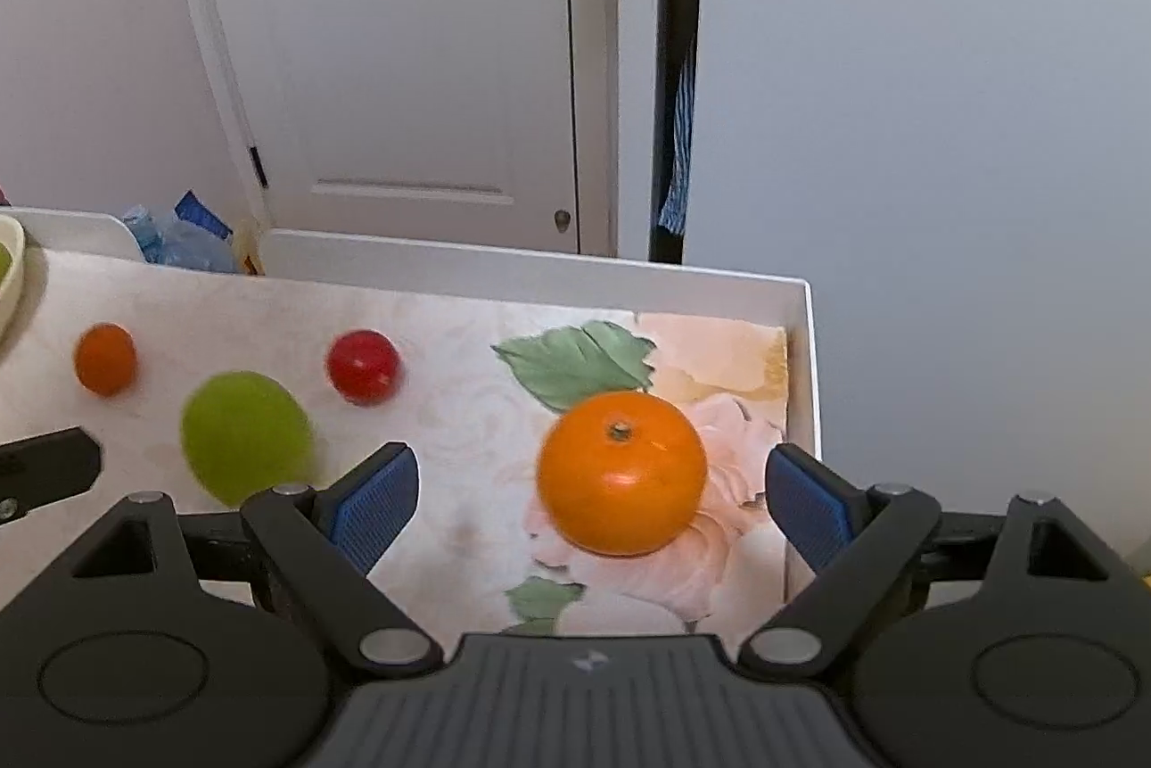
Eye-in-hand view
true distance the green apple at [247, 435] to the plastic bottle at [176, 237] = 93.1cm
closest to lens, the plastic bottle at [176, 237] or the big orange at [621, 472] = the big orange
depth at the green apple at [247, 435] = 21.1cm
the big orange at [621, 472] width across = 5.8cm
